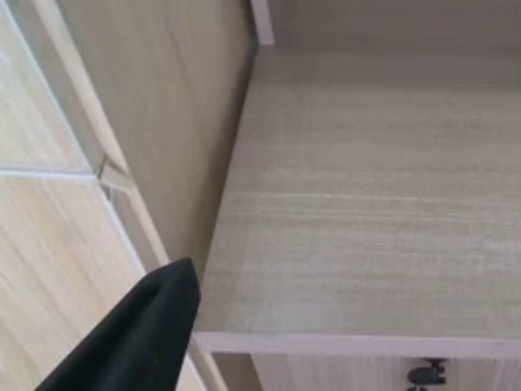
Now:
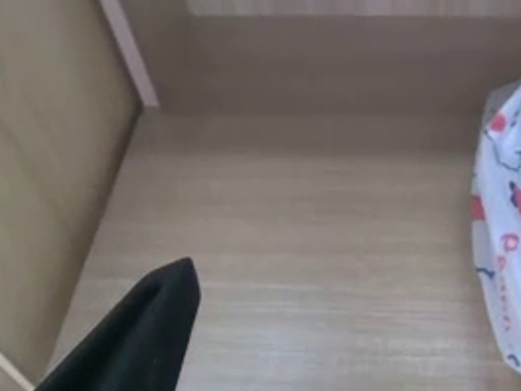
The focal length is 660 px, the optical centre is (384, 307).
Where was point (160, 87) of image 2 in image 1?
[276, 27]
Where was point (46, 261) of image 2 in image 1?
[195, 174]
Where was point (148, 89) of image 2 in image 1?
[267, 28]
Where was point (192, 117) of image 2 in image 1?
[306, 55]
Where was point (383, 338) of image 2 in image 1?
[512, 242]
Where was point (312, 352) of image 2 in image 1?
[449, 254]
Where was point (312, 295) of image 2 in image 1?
[442, 206]
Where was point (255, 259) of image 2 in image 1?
[385, 176]
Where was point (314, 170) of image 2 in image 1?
[428, 101]
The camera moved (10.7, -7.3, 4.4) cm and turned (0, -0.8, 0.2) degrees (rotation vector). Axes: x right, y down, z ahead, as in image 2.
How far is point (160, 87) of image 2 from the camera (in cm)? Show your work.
Match in image 1: (276, 27)
Lens distortion: small
With the camera's turn undone = (276, 27) rotated by (0, 0.8, -0.2) degrees = (284, 28)
Shift in x = 284 - 160 = 124 px
Pixels from centre = 284 - 384 = -100 px
Depth = (focal length · move right - pixels from centre · move ahead) / shift = (660 · 10.7 - (-100) · 4.4) / 124 = (7062 - (-440)) / 124 = 7502 / 124 = 60.5 cm
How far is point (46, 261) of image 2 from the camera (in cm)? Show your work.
Match in image 1: (195, 174)
Lens distortion: small
With the camera's turn undone = (195, 174) rotated by (0, 0.8, -0.2) degrees = (204, 175)
Shift in x = 204 - 46 = 158 px
Pixels from centre = 204 - 384 = -180 px
Depth = (focal length · move right - pixels from centre · move ahead) / shift = (660 · 10.7 - (-180) · 4.4) / 158 = (7062 - (-792)) / 158 = 7854 / 158 = 49.7 cm
